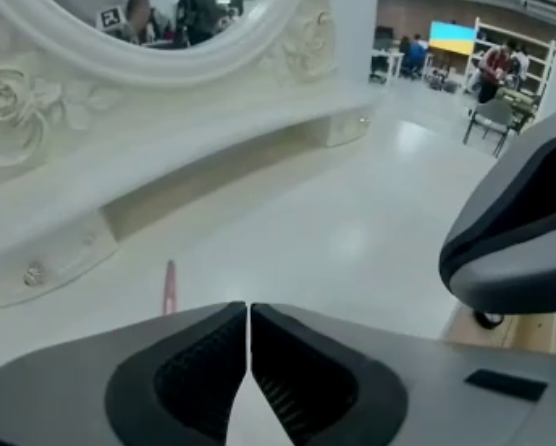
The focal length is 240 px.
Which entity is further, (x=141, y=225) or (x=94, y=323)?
(x=141, y=225)

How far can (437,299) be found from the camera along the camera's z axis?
23.5cm

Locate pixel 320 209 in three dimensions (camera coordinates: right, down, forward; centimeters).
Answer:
(5.8, -1.8, 32.9)

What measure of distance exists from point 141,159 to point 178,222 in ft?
0.315

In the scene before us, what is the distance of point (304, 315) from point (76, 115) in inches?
12.80

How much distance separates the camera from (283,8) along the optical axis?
31.6 cm

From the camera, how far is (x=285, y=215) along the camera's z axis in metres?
0.318

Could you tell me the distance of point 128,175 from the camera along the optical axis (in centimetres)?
21.9

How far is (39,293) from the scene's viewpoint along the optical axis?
0.188 m

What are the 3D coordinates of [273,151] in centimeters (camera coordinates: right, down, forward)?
(-0.6, -13.3, 43.7)

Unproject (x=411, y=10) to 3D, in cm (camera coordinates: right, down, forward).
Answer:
(291.0, -415.4, 358.9)

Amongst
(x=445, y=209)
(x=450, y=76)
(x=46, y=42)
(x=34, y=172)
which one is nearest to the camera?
(x=46, y=42)

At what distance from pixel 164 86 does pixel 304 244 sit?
0.903 ft

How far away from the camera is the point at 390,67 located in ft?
13.590

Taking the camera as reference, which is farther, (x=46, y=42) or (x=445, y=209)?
(x=445, y=209)

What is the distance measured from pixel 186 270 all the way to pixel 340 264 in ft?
0.543

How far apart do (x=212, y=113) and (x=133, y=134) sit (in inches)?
4.82

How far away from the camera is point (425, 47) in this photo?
3.896 meters

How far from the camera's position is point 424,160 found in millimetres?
434

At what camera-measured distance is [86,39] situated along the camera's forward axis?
6.68 inches

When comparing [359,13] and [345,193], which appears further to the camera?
[359,13]

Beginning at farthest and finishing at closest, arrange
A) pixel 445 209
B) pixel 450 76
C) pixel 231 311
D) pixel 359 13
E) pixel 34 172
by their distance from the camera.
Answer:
1. pixel 450 76
2. pixel 359 13
3. pixel 445 209
4. pixel 34 172
5. pixel 231 311

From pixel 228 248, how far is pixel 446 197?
1.114ft
